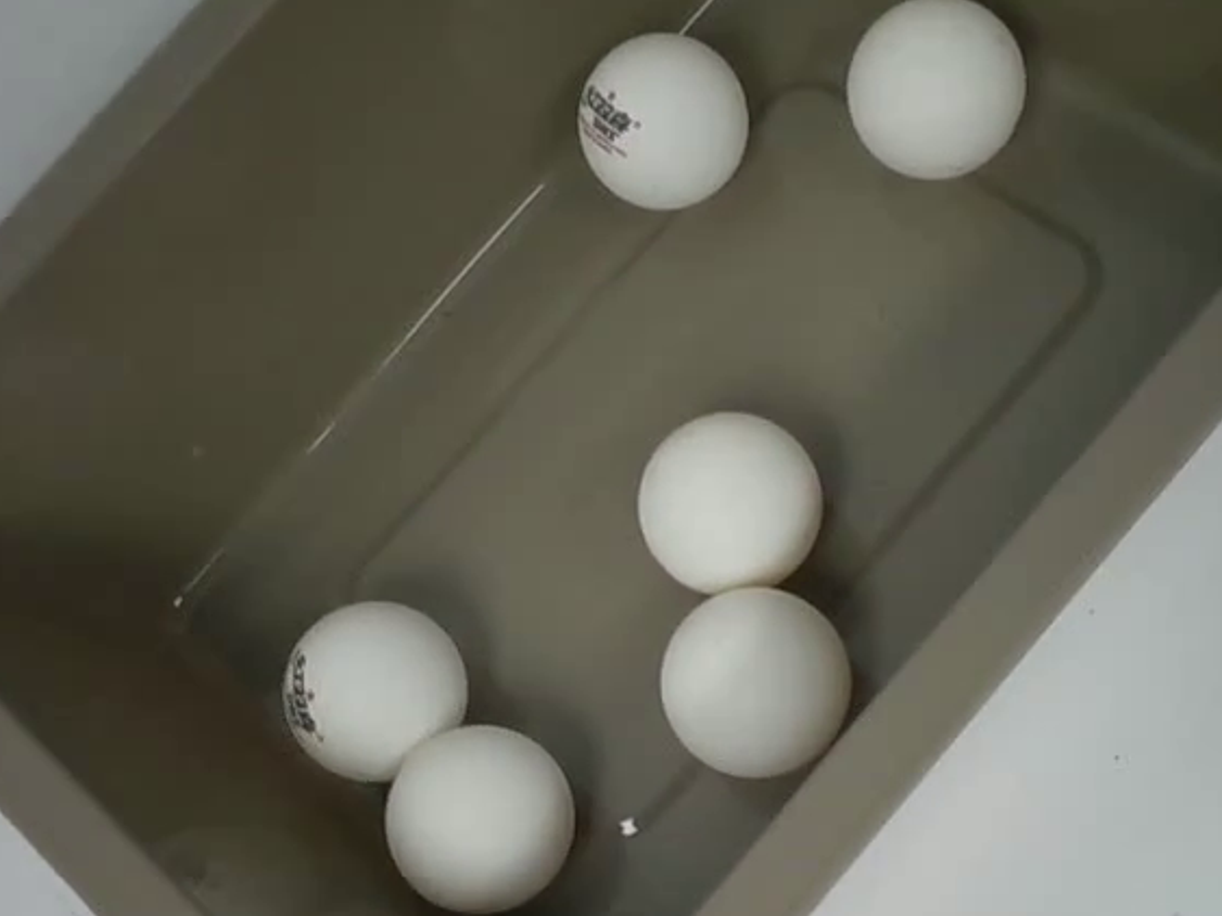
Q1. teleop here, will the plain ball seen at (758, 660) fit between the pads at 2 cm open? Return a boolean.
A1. False

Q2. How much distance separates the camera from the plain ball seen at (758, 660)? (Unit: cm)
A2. 40.4 cm.

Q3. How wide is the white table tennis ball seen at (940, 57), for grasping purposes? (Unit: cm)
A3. 4.1 cm.

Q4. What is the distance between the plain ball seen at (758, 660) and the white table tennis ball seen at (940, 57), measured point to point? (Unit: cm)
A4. 14.8 cm.

